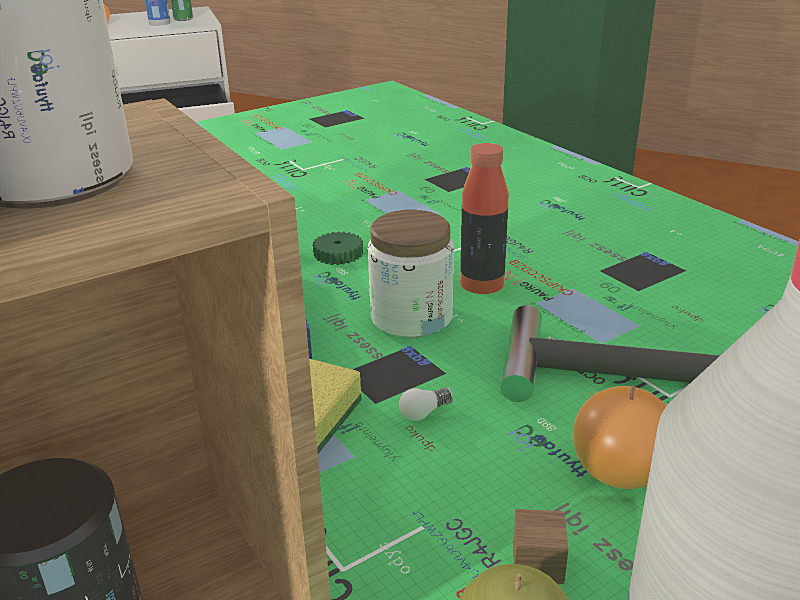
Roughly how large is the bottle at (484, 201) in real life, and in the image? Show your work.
Real size ≈ 14.7 cm
Endpoints: (481, 293), (487, 143)
Size in pixels = √((487 − 481)² + (293 − 143)²) = 150 px
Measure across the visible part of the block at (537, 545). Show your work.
Real size ≈ 3.2 cm
Endpoints: (513, 544), (567, 547)
Size in pixels = √((567 − 513)² + (547 − 544)²) = 54 px
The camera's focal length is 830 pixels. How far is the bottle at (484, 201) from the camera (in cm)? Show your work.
Depth = focal length × real size / size in pixels = 830 × 14.7 / 150 = 81.3 cm
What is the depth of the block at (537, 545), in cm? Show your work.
Depth = focal length × real size / size in pixels = 830 × 3.2 / 54 = 49.2 cm
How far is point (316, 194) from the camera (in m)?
1.05
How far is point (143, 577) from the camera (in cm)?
51.0
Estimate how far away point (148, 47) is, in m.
2.17
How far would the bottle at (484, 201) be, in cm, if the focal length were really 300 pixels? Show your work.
Depth = focal length × real size / size in pixels = 300 × 14.7 / 150 = 29.4 cm
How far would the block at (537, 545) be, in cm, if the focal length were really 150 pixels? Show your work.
Depth = focal length × real size / size in pixels = 150 × 3.2 / 54 = 8.9 cm
